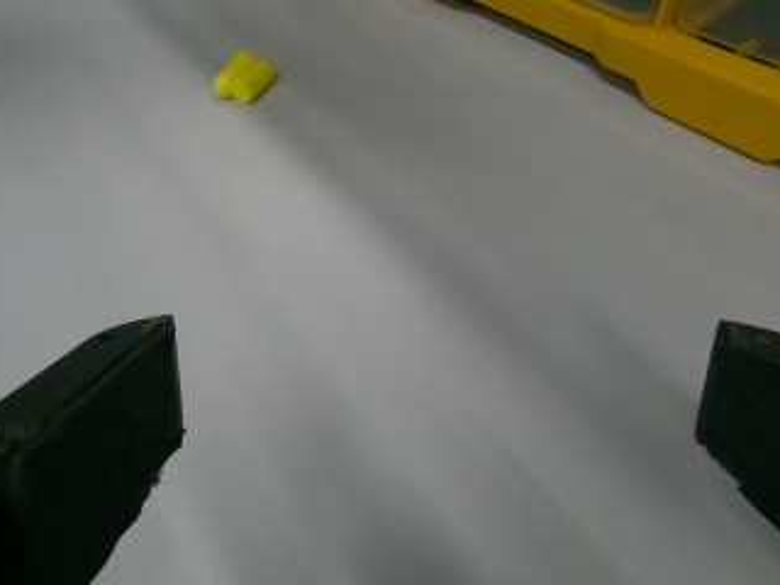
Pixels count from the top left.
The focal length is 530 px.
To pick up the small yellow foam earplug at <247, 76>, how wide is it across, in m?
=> 0.025
